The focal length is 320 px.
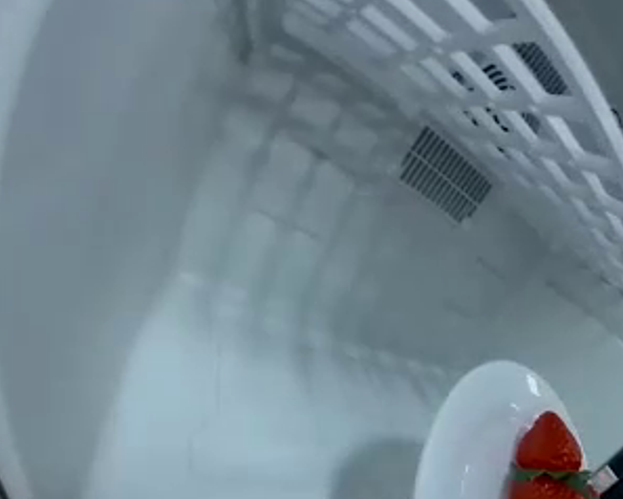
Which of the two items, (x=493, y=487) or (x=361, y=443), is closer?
(x=493, y=487)

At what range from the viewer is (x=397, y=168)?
10.35 inches

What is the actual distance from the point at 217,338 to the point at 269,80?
0.584ft

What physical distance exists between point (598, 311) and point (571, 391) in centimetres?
9.0

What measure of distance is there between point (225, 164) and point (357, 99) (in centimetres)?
10.4

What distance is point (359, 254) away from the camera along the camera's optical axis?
285mm

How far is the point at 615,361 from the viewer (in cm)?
19.1

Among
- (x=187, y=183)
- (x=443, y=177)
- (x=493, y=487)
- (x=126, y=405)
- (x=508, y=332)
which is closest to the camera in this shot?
(x=493, y=487)

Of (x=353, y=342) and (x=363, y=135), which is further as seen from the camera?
(x=353, y=342)

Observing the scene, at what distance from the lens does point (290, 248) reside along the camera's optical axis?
0.273 m

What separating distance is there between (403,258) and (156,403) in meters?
0.229

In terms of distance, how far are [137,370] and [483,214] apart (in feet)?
0.996

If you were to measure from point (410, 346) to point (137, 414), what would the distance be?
0.273 meters

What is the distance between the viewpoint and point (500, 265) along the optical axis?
0.311 metres

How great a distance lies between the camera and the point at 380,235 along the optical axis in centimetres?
28.2

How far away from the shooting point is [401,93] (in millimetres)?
236

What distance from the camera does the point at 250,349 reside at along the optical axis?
22.9cm

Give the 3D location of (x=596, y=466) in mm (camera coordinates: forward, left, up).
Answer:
(160, -249, -185)

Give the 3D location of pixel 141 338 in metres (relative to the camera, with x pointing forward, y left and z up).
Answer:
(0.184, 0.102, -0.046)

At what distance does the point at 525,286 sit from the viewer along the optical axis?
0.321 meters

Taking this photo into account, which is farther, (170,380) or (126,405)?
(170,380)

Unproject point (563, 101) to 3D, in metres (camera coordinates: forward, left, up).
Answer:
(0.091, -0.082, 0.060)

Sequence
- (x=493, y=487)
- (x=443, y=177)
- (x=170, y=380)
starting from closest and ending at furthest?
1. (x=493, y=487)
2. (x=170, y=380)
3. (x=443, y=177)
